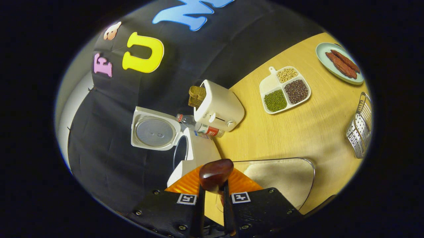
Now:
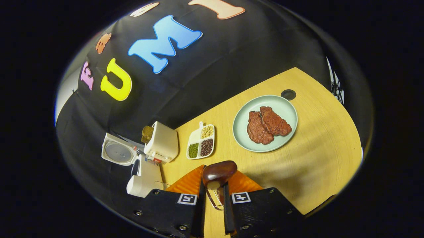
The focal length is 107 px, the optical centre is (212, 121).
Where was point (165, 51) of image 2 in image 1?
[201, 11]
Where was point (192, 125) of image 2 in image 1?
[254, 76]
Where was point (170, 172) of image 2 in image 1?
[236, 144]
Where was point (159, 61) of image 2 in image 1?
[196, 19]
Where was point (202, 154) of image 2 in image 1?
[293, 100]
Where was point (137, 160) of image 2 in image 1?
[182, 137]
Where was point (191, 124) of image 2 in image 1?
[253, 76]
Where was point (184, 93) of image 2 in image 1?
[235, 45]
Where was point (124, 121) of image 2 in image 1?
[157, 98]
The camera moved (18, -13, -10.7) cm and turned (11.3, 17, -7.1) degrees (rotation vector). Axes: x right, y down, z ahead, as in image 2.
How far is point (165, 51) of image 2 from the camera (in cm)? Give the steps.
Match in image 1: (201, 11)
Lens distortion: too large to triangulate
Depth ≈ 37.5 cm
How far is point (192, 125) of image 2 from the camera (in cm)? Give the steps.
Match in image 1: (254, 76)
Lens distortion: too large to triangulate
Depth ≈ 56.9 cm
